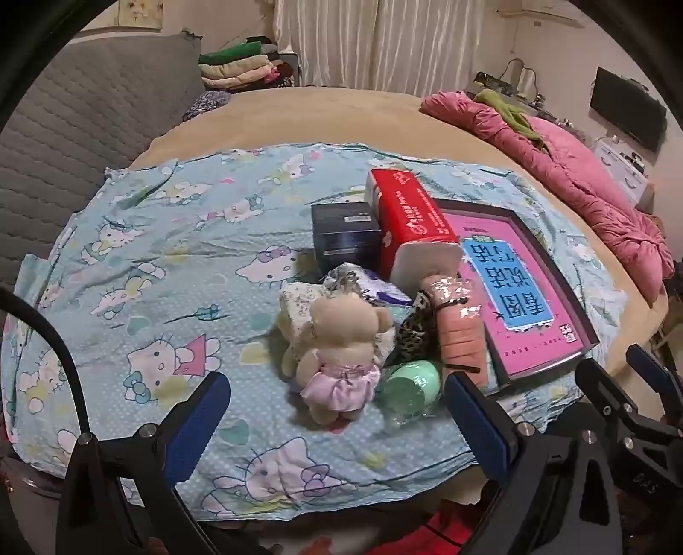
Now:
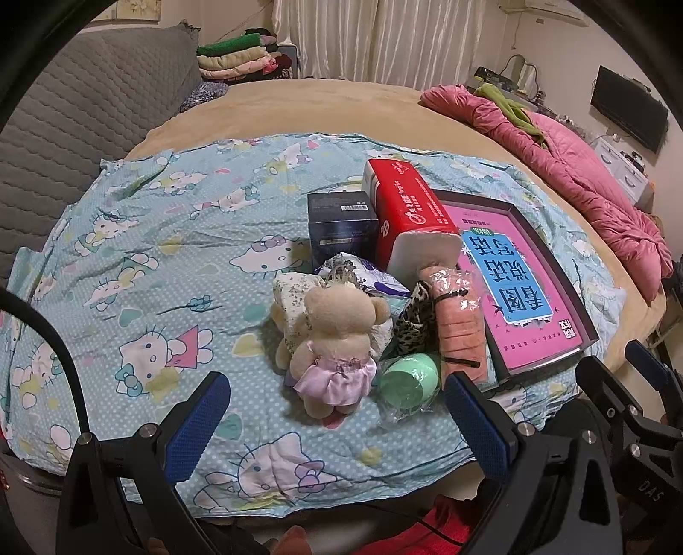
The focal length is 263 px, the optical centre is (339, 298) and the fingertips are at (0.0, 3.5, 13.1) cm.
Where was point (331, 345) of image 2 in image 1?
[336, 353]
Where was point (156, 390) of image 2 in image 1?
[163, 397]
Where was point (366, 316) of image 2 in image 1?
[369, 325]
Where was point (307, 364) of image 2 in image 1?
[312, 371]
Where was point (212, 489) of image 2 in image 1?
[219, 494]
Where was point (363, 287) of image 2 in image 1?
[366, 296]
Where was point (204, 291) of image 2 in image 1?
[211, 300]
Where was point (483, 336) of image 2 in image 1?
[484, 342]
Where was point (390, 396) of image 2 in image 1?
[393, 402]
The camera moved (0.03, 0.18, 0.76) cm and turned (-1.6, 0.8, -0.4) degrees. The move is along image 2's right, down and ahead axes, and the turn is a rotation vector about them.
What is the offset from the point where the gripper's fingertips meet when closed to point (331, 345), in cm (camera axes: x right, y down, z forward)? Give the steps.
Same point in image 1: (336, 353)
Lens distortion: small
Without the rotation = (336, 353) rotated by (1.6, -0.8, 0.4) degrees = (332, 345)
Disparity in x = 332 - 331 = 1 px, too small to triangulate
Estimated depth ~ 18.0 cm
Right of the camera = (x - centre x) * depth / focal length = (331 - 339) * 18.0 / 263 = -0.5 cm
Down from the camera = (y - centre y) * depth / focal length = (345 - 298) * 18.0 / 263 = 3.2 cm
From the fingertips = (right, down, depth) - fingertips = (-0.5, 3.2, 18.0) - (0.0, 3.5, 13.1) = (-0.5, -0.3, 4.9) cm
Would the fingertips close on that exact spot? no
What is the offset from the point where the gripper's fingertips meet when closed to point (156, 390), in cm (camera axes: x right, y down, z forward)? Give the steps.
Same point in image 1: (163, 397)
Lens distortion: too large to triangulate
Estimated depth ~ 19.6 cm
Right of the camera ~ -17.6 cm
Down from the camera ~ 8.9 cm
From the fingertips = (right, down, depth) - fingertips = (-17.6, 8.9, 19.6) - (0.0, 3.5, 13.1) = (-17.6, 5.4, 6.5) cm
Would the fingertips close on that exact spot? no
